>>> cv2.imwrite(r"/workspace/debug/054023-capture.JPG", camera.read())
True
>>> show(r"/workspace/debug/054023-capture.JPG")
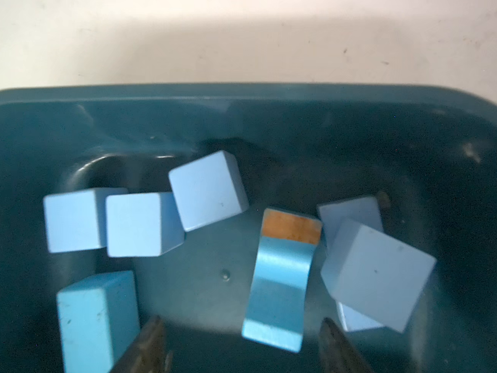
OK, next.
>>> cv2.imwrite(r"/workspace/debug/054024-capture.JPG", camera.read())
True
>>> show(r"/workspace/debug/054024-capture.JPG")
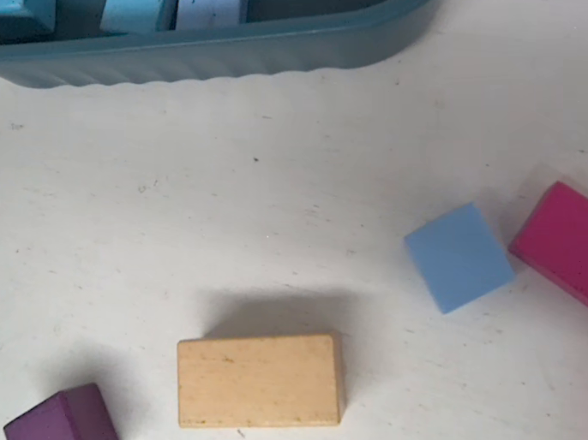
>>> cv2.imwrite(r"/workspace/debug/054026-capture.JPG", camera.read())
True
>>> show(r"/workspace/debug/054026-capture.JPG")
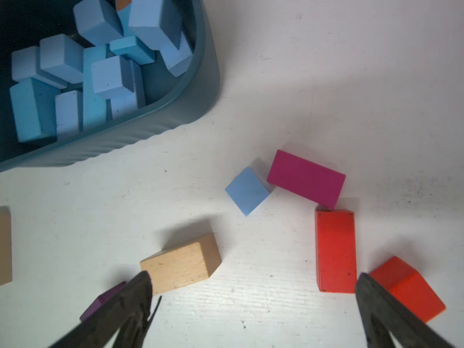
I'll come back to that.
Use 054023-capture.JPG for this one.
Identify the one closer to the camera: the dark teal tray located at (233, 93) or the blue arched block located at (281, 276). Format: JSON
{"value": "dark teal tray"}

